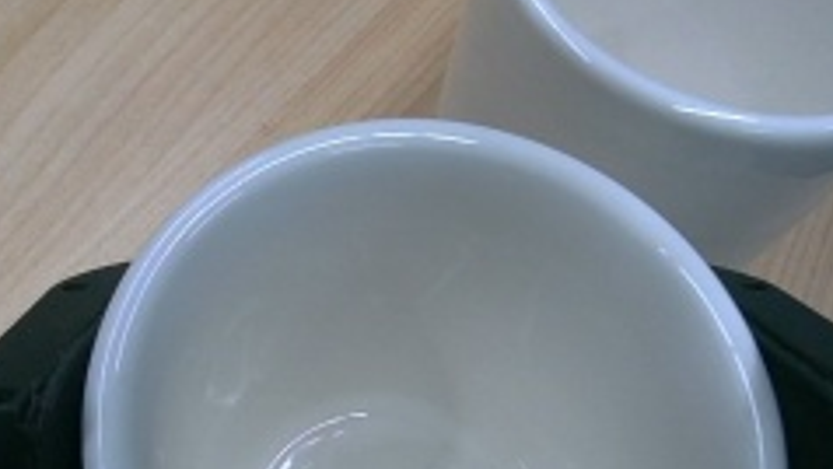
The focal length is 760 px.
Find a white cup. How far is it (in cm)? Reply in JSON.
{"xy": [435, 453], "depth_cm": 10.4}
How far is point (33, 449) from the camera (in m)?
0.072
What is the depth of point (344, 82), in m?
0.176
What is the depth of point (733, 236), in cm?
9.6
